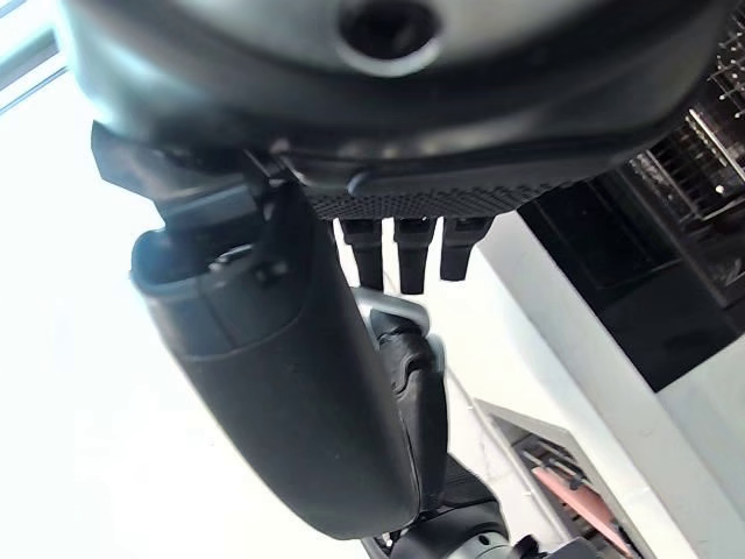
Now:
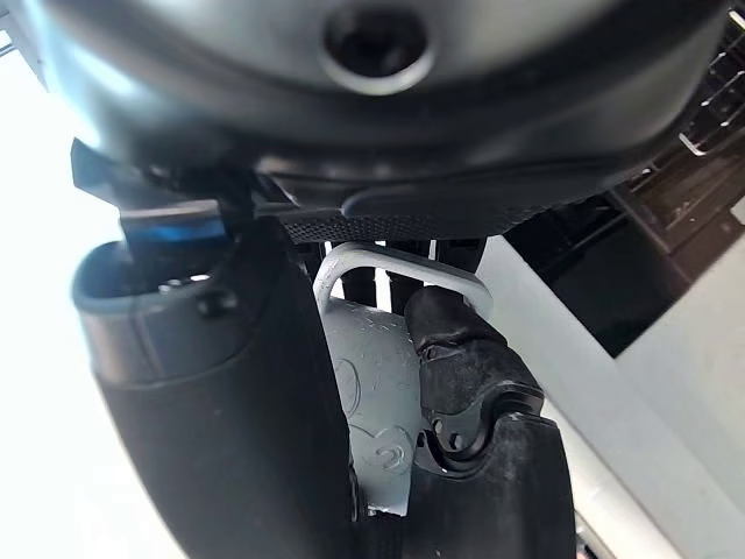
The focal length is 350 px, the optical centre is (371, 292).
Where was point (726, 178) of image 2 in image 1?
out of view
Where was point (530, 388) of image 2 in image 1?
moved
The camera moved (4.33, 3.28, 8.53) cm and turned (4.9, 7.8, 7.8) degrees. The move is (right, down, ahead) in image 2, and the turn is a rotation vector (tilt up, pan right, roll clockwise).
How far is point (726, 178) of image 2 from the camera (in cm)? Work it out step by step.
Same point in image 1: out of view, so can't triangulate
Estimated depth ≈ 25.7 cm
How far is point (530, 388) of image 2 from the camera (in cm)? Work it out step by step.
Same point in image 1: it moved, so can't triangulate
Estimated depth ≈ 8.0 cm
